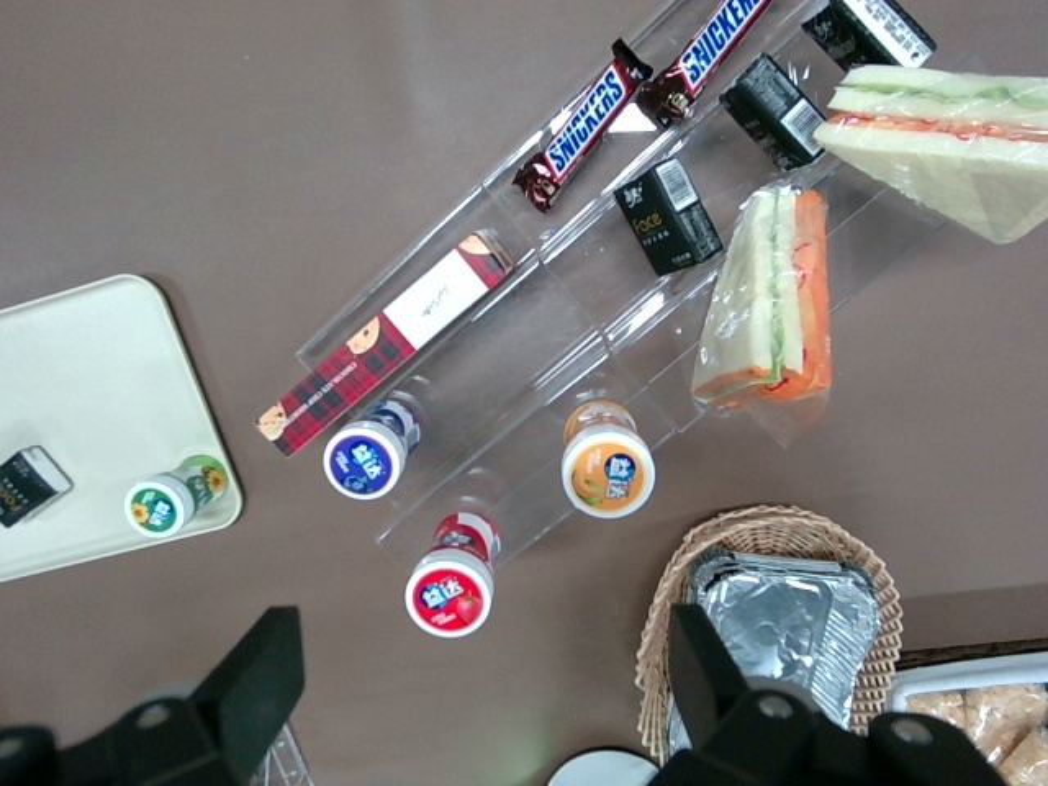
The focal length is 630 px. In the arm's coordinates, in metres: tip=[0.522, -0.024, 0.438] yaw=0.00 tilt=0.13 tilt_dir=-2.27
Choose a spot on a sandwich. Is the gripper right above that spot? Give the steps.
Sandwich: at (958, 140)
Where the gripper would land: (561, 343)
Error right in the image ≈ 0.222 m
Error up in the image ≈ 0.139 m
Image right, in the arm's axes = (cos(yaw), sin(yaw)) = (cos(0.00), sin(0.00)) = (1.000, 0.000)
Image up, in the arm's axes = (-sin(yaw), cos(yaw)) = (0.000, 1.000)
Move = error right × image right + error up × image up = 0.222 × (1.000, 0.000) + 0.139 × (0.000, 1.000) = (0.222, 0.139) m
New position = tip + move = (0.522, -0.024) + (0.222, 0.139) = (0.744, 0.115) m
Length of the move = √(0.222² + 0.139²) = 0.262 m
Lined up (within 0.02 m)? 0.262 ≥ 0.02, so no
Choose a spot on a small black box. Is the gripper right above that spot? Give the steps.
Small black box: at (660, 203)
Where the gripper would land: (561, 343)
Error right in the image ≈ 0.073 m
Error up in the image ≈ 0.114 m
Image right, in the arm's axes = (cos(yaw), sin(yaw)) = (cos(0.00), sin(0.00)) = (1.000, 0.000)
Image up, in the arm's axes = (-sin(yaw), cos(yaw)) = (0.000, 1.000)
Move = error right × image right + error up × image up = 0.073 × (1.000, 0.000) + 0.114 × (0.000, 1.000) = (0.073, 0.114) m
New position = tip + move = (0.522, -0.024) + (0.073, 0.114) = (0.595, 0.090) m
Length of the move = √(0.073² + 0.114²) = 0.135 m
Lined up (within 0.02 m)? 0.135 ≥ 0.02, so no
